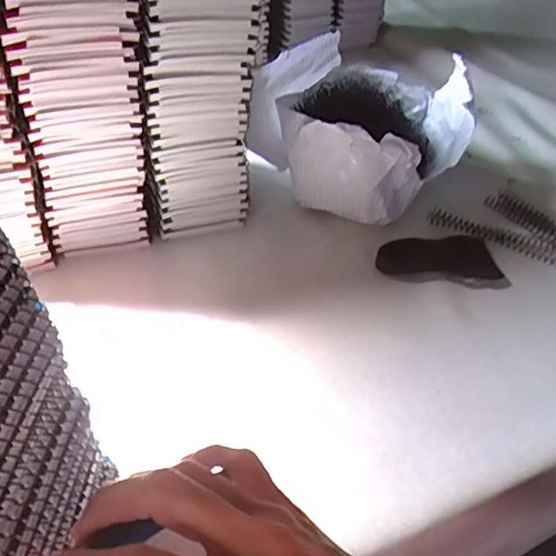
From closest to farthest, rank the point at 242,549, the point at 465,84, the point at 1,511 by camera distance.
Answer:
the point at 242,549
the point at 1,511
the point at 465,84

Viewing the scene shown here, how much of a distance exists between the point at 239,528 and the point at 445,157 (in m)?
0.50

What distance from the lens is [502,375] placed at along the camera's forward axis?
466 mm

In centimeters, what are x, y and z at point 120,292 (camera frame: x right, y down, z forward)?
(-15.4, 1.4, 54.3)

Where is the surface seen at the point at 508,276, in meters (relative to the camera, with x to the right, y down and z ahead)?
(0.231, -0.001, 0.555)

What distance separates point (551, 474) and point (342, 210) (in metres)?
0.31

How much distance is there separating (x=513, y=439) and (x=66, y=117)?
0.43 metres

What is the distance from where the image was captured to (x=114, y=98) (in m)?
0.44

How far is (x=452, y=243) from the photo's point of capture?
1.877 ft

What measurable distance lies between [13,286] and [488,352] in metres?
0.39

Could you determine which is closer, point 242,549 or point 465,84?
point 242,549

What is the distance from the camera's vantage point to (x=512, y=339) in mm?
494

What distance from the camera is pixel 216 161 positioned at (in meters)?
0.53

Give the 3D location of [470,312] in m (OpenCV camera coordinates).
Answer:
(0.179, 0.032, 0.514)

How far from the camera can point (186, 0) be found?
1.361 ft

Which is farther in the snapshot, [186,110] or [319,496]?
[186,110]

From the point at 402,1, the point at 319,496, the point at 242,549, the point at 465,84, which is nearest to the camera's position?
the point at 242,549

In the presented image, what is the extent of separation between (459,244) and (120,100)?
13.94 inches

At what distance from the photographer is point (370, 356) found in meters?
0.48

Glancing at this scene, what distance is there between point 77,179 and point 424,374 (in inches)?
13.47

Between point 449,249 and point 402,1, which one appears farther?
point 402,1

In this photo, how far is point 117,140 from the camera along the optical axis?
0.47 meters

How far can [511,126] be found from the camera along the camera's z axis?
30.56 inches
